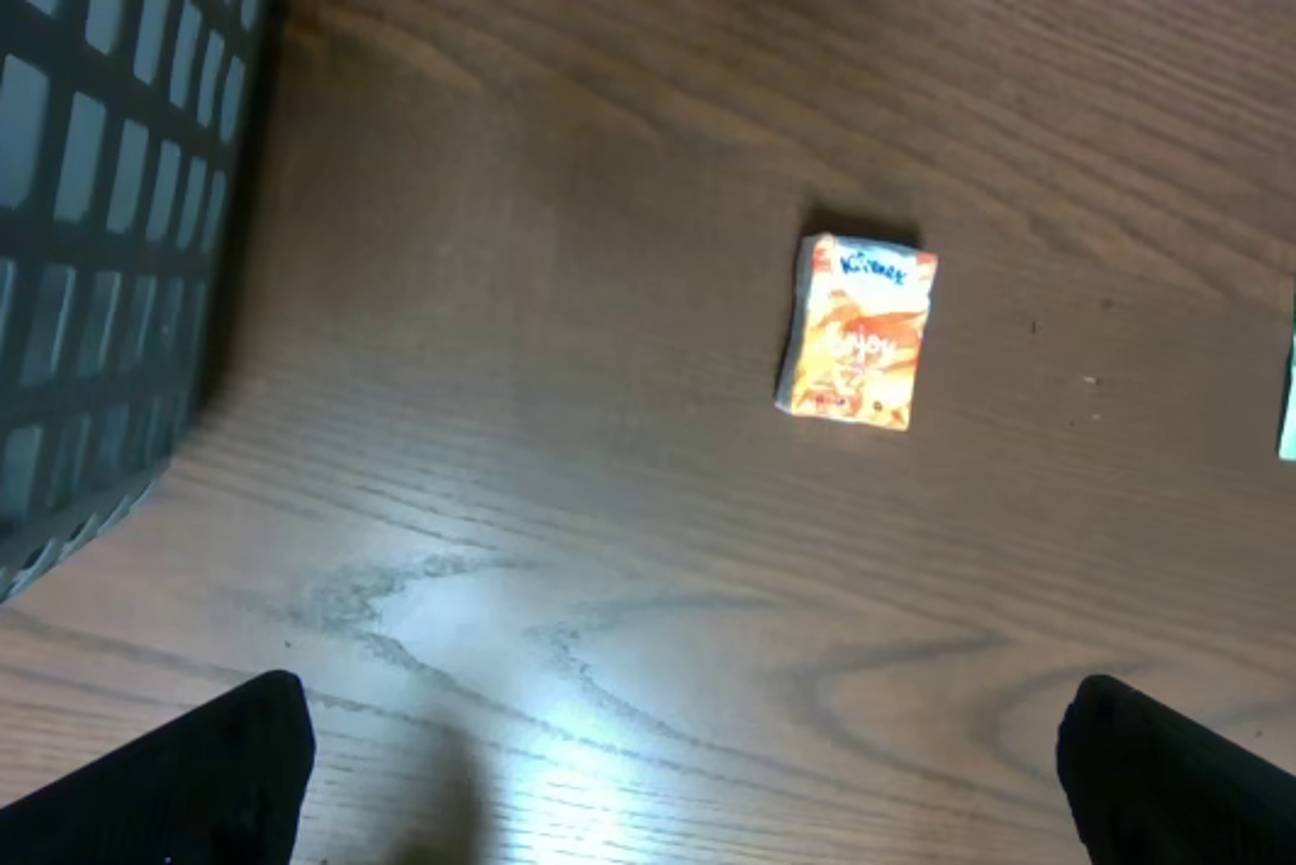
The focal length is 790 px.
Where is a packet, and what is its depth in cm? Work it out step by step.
Pixel: (866, 278)
Opposite edges: (840, 420), (871, 243)
Span in the image = √((871 - 840)² + (420 - 243)²) = 180 px
True span ≈ 7.1 cm
Depth = focal length · true span / span in the image = 790 · 7.1 / 180 = 31.2 cm
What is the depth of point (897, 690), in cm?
36.8
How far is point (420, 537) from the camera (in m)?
0.324
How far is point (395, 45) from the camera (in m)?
0.300
